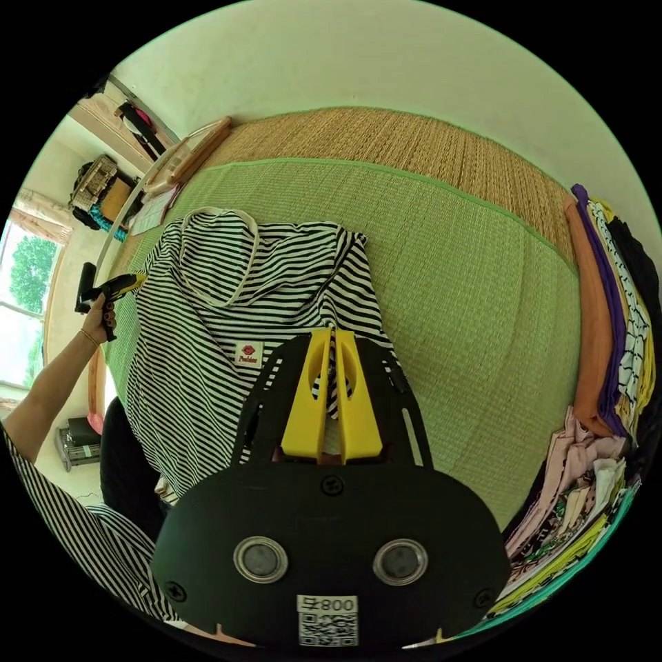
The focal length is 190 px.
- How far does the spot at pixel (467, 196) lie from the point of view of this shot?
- Somewhere near 23.4 centimeters.
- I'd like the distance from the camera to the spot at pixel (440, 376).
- Around 22.1 centimeters.
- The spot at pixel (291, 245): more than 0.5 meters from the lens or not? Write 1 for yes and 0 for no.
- 0
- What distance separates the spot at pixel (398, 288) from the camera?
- About 24.6 centimeters.
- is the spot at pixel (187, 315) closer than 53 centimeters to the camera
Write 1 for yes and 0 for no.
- 1
